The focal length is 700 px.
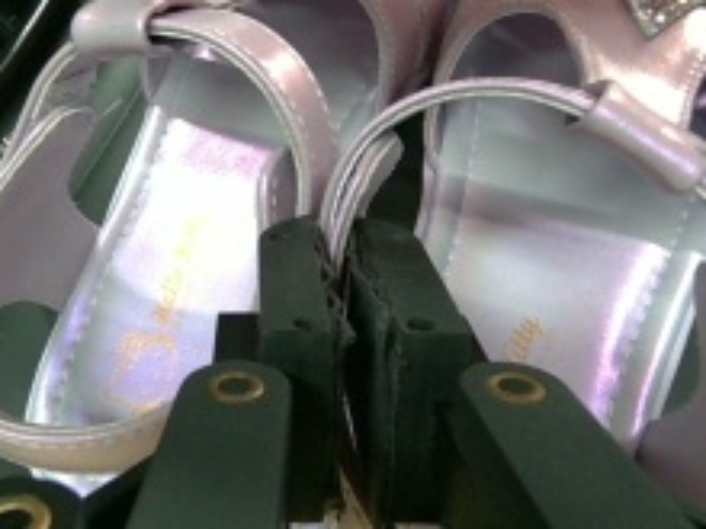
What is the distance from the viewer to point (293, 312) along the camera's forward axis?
8.5 cm

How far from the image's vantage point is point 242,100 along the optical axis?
16.1cm

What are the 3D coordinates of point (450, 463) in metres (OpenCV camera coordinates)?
(0.010, 0.022, 0.079)

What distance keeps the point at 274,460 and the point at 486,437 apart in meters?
0.020

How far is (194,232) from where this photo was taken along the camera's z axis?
158mm

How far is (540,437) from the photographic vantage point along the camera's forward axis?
0.067 m

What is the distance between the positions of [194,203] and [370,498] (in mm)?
92

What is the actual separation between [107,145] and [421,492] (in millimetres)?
139

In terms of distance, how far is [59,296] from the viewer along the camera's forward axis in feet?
0.496

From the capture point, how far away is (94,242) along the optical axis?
15.7 cm

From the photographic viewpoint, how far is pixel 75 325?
0.507 feet

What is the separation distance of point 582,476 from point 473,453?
0.011 metres

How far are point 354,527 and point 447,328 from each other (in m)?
0.028

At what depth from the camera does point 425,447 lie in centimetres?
8.3

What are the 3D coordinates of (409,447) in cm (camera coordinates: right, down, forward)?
(0.6, 2.1, 8.3)

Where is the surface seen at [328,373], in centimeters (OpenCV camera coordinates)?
(-0.3, 1.3, 8.2)

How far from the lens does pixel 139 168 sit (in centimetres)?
16.3
